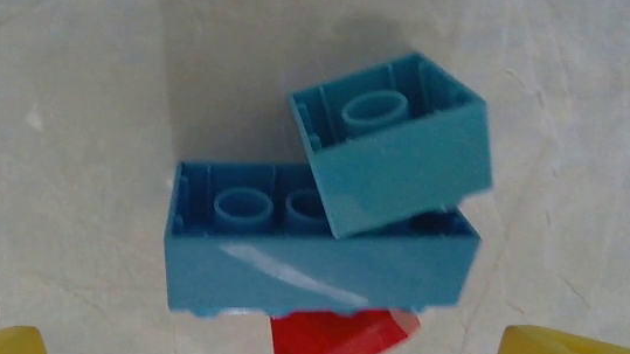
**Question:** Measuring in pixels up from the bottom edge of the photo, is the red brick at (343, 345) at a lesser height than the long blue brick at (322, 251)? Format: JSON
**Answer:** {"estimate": "yes"}

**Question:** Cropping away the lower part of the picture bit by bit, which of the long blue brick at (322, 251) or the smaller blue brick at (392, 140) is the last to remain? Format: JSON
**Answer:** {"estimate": "the smaller blue brick"}

